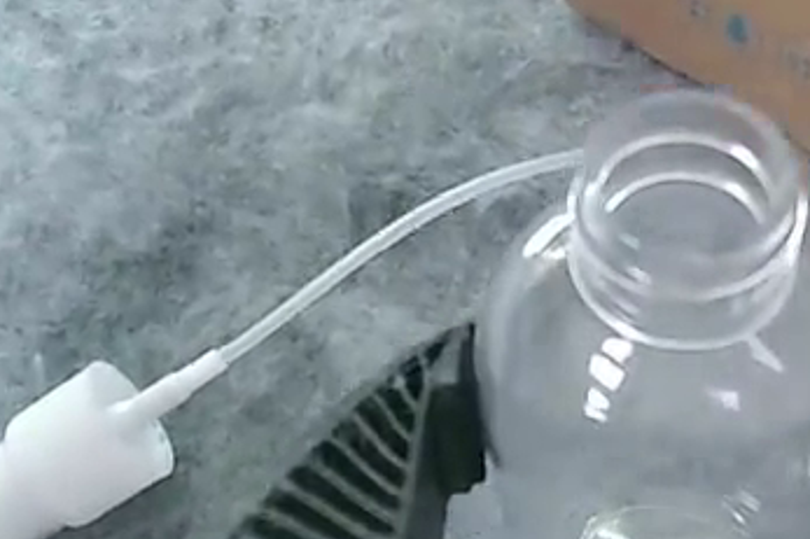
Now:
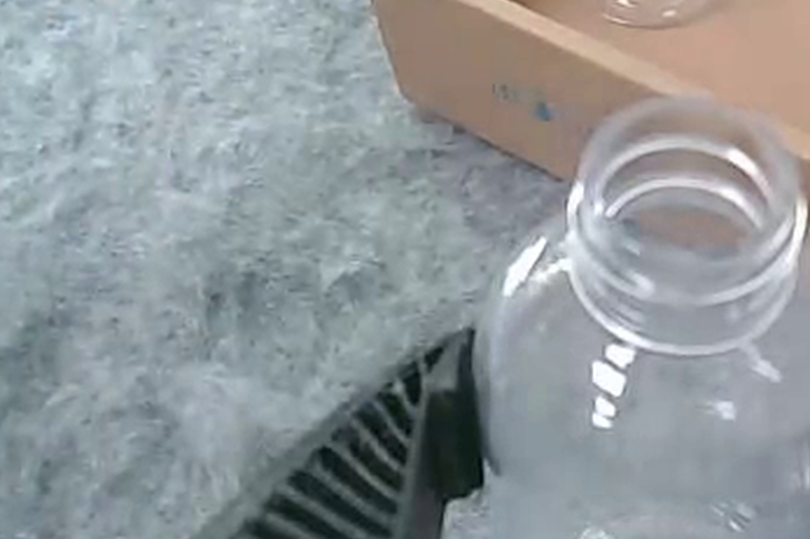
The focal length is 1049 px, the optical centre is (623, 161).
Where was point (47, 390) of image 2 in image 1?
[185, 302]
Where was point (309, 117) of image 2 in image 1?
[464, 22]
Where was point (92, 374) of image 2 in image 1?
[231, 288]
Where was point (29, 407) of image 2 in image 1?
[166, 318]
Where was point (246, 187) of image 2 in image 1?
[395, 95]
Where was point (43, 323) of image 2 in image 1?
[181, 228]
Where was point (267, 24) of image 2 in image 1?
out of view
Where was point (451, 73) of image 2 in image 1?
out of view
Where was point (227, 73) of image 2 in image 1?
out of view
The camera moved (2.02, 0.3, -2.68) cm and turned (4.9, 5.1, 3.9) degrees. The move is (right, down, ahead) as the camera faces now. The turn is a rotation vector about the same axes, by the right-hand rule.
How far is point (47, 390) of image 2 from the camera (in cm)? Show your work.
In image 1: (185, 302)
Lens distortion: small
With the camera's turn undone = (185, 302) rotated by (-4.9, -5.1, -3.9) degrees = (77, 438)
Disparity in y = 438 - 390 = 48 px
Pixels from centre = 438 - 161 = 277 px
Depth = (focal length * move down - pixels from centre * move ahead) / disparity = (1049 * 0.3 - 277 * (-2.68)) / 48 = (314.7 - (-742.36)) / 48 = 1057.06 / 48 = 22.0 cm
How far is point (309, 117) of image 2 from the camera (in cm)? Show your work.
In image 1: (464, 22)
Lens distortion: small
With the camera's turn undone = (464, 22) rotated by (-4.9, -5.1, -3.9) degrees = (362, 125)
Disparity in x = 362 - 309 = 53 px
Pixels from centre = 362 - 623 = -261 px
Depth = (focal length * move right - pixels from centre * move ahead) / disparity = (1049 * 2.02 - (-261) * (-2.68)) / 53 = (2118.98 - 699.48) / 53 = 1419.5 / 53 = 26.8 cm
